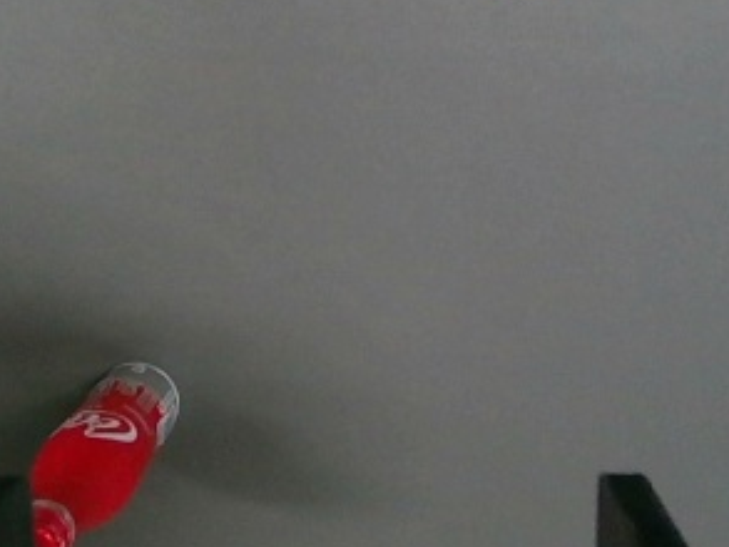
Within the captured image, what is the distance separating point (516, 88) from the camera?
0.572m

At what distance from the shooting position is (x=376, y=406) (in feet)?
2.021

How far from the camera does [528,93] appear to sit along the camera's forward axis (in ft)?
1.878

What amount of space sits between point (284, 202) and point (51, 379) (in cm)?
18.6

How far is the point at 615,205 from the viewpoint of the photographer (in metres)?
0.587

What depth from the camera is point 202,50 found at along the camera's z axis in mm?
567

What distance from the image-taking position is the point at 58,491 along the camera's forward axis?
467mm

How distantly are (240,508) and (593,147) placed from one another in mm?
318

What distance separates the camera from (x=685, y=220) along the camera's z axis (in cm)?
59.0

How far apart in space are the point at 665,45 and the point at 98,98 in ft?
1.130

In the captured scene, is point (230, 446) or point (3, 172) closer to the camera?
point (3, 172)

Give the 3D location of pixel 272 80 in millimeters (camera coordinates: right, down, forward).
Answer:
(-56, -117, 571)

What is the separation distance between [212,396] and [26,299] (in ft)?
0.430

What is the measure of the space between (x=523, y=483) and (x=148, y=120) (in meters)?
0.328

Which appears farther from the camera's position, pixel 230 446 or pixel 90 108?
pixel 230 446

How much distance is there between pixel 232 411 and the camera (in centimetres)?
61.7

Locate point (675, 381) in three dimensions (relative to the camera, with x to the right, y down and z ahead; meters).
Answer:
(0.195, 0.067, 0.612)

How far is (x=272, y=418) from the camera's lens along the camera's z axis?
61.8cm

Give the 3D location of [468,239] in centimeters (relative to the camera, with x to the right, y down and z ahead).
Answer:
(6.4, -2.2, 59.2)

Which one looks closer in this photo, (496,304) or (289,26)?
(289,26)
